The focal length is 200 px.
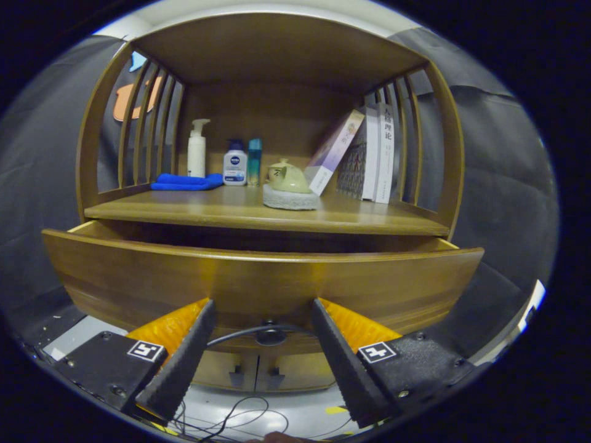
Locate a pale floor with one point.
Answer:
[297, 415]

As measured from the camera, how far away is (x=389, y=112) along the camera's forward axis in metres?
0.34

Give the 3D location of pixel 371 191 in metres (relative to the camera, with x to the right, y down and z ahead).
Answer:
(0.167, -0.074, 0.406)

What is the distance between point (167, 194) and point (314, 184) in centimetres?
28.4

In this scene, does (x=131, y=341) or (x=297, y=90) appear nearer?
(x=131, y=341)

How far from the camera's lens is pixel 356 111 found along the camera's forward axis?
354 mm

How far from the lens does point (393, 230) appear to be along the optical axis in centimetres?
21.8

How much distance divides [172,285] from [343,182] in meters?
0.47

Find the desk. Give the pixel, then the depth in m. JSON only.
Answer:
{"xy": [248, 212], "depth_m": 0.215}

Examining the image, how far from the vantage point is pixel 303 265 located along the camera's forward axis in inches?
5.25

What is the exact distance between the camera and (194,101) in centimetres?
41.5

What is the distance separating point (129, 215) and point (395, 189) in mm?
475

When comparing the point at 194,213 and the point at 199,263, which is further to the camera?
the point at 194,213

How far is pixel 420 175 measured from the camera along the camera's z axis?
12.25 inches

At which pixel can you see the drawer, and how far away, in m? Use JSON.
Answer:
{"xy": [260, 283], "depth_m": 0.131}

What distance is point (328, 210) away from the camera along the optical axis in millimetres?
265

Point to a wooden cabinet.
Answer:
(445, 154)

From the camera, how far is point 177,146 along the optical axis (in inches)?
17.72

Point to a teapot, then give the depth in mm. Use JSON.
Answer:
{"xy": [287, 177], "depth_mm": 265}

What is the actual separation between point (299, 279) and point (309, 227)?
78mm

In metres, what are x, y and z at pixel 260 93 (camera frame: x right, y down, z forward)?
(-0.080, -0.417, 0.438)

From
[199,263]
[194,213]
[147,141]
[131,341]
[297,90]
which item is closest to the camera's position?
[131,341]
